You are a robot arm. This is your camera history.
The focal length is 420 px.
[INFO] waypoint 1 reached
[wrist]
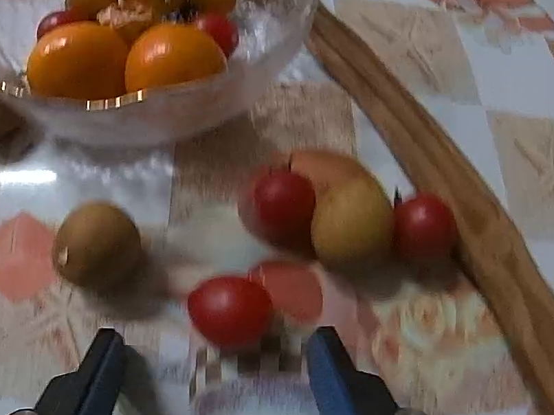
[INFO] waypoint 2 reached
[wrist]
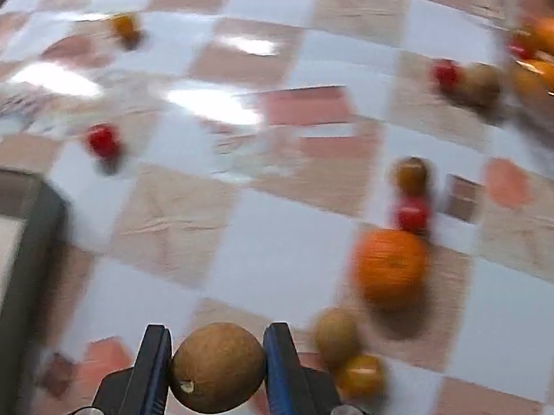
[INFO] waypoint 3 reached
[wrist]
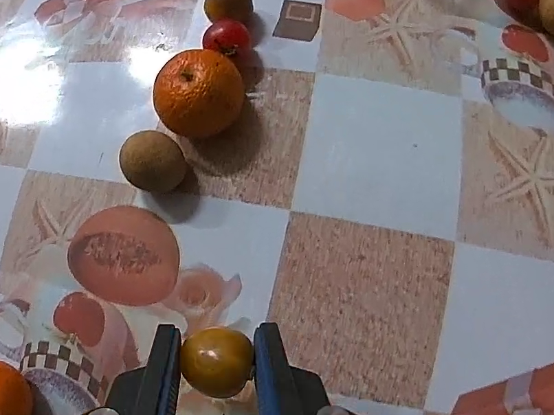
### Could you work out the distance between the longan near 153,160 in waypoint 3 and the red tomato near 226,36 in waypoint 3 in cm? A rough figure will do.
It's about 6 cm.

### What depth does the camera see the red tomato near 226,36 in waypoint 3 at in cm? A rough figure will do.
Estimated at 16 cm.

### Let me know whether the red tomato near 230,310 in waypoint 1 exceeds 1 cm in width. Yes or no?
yes

